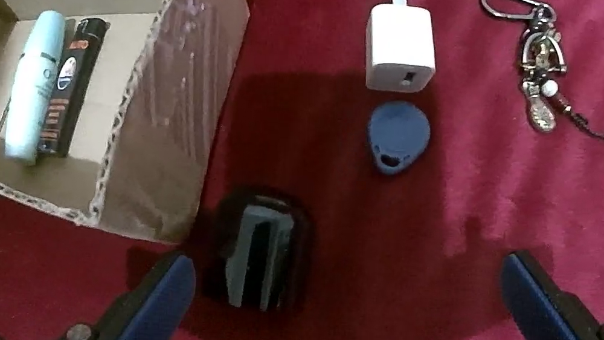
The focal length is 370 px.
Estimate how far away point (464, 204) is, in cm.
15.3
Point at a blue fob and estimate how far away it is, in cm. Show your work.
Pixel: (397, 134)
Edge pixels: (390, 102), (407, 169)
Size in the image = √((407 − 390)² + (169 − 102)²) = 69 px
Real size ≈ 3.0 cm
Distance = focal length × real size ÷ size in the image = 370 × 3.0 ÷ 69 = 16.1 cm
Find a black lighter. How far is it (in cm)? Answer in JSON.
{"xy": [70, 88], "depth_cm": 14.8}
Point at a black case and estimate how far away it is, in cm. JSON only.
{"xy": [260, 253], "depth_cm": 11.7}
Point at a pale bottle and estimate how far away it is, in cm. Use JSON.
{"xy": [34, 88], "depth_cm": 13.7}
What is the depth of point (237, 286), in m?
0.11
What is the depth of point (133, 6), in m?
0.17
